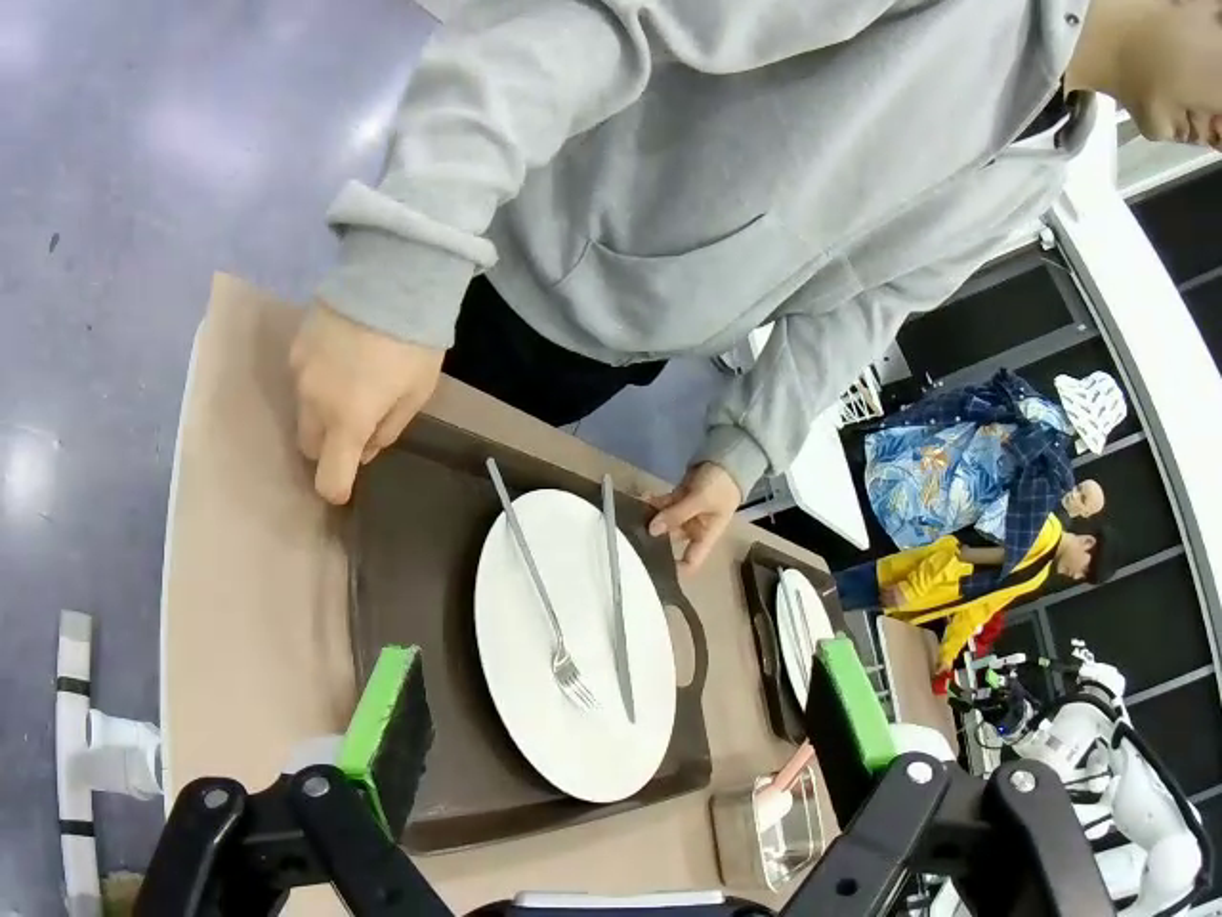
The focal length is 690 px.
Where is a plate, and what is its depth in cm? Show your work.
Position in the image: (596, 755)
Edges: (536, 492), (613, 800)
Span in pixels = √((613 − 536)² + (800 − 492)²) = 317 px
Physical span ≈ 25.3 cm
Depth = focal length × physical span / span in pixels = 690 × 25.3 / 317 = 55.1 cm
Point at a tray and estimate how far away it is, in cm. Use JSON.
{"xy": [426, 507], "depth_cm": 47.8}
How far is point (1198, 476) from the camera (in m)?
2.91
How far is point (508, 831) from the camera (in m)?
0.42
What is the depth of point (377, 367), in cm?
35.8
